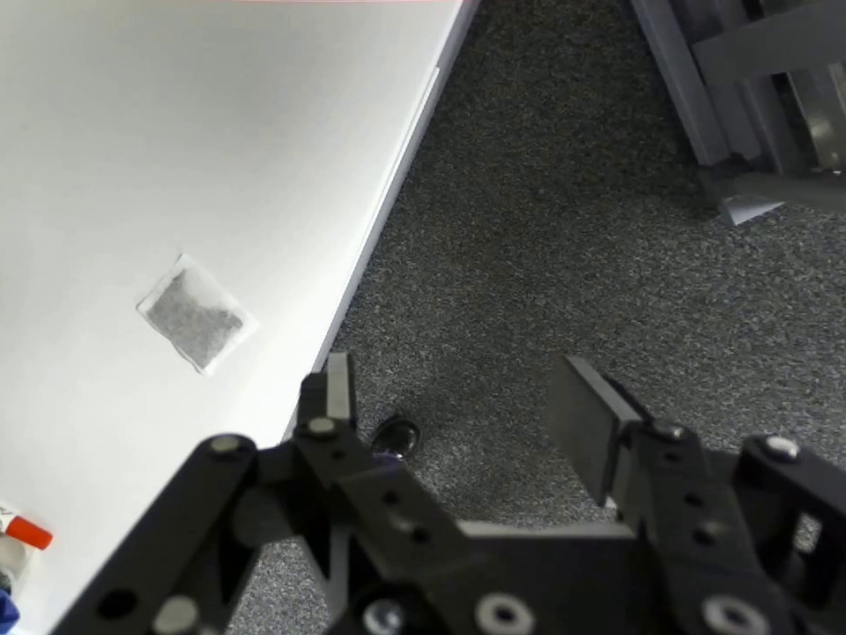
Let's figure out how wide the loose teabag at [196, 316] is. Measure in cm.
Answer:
The loose teabag at [196, 316]: about 7.7 centimeters.
